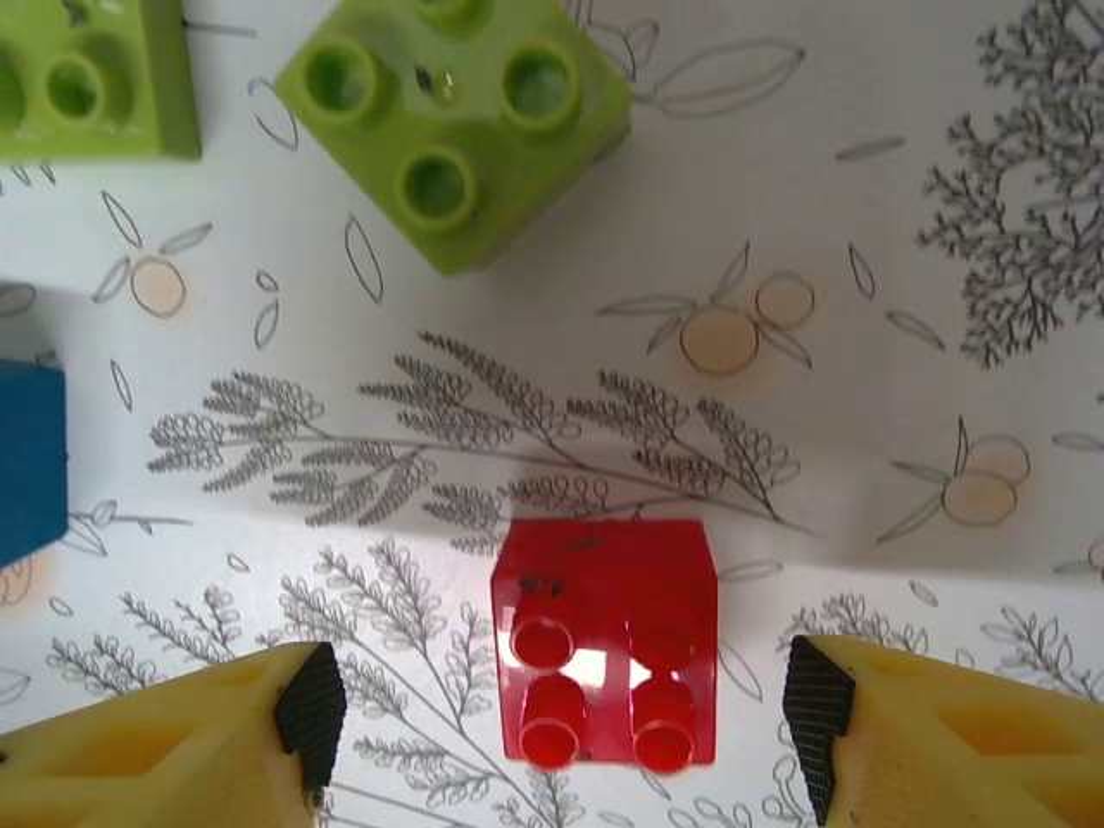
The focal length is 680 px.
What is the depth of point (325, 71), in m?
0.077
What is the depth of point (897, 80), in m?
0.091
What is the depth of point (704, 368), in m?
0.103
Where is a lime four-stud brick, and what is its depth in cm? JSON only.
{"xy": [452, 123], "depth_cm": 7.9}
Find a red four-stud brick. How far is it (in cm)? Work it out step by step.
Pixel: (606, 640)
Opposite edges: (603, 521), (603, 763)
Size in pixels = 763 - 521 = 242 px
Actual size ≈ 3.5 cm
Depth = focal length × actual size / size in pixels = 680 × 3.5 / 242 = 9.8 cm
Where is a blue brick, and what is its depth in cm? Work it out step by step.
Pixel: (26, 457)
Opposite edges: (34, 364), (34, 551)
Size in pixels = 551 - 364 = 187 px
Actual size ≈ 3.2 cm
Depth = focal length × actual size / size in pixels = 680 × 3.2 / 187 = 11.6 cm
